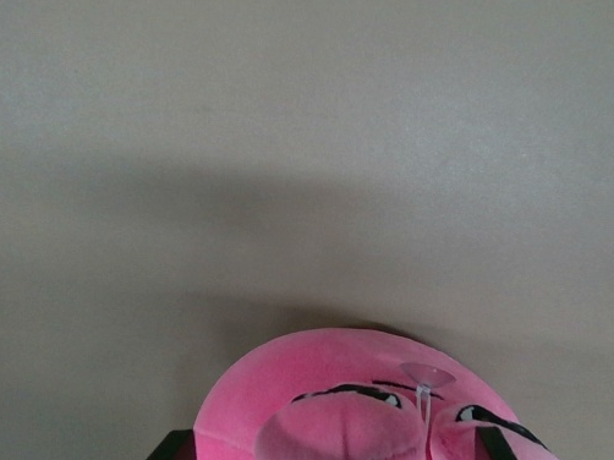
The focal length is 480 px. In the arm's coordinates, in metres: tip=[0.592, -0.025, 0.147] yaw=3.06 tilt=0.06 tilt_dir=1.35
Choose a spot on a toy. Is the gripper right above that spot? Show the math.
Toy: at (335, 431)
Spot straight below the gripper: (337, 426)
Error right in the image ~ -0.001 m
Error up in the image ~ 0.000 m
Image right, in the arm's axes = (cos(yaw), sin(yaw)) = (cos(3.06), sin(3.06)) = (-0.997, 0.082)
Image up, in the arm's axes = (-sin(yaw), cos(yaw)) = (-0.082, -0.997)
Move = error right * image right + error up * image up = -0.001 * (-0.997, 0.082) + 0.000 * (-0.082, -0.997) = (0.001, 0.000) m
Goal = tip + move = (0.592, -0.025) + (0.001, 0.000) = (0.593, -0.025) m
Length of the move = sqrt(0.001**2 + 0.000**2) = 0.001 m
Lined up (within 0.02 m)? 0.001 < 0.02, so yes
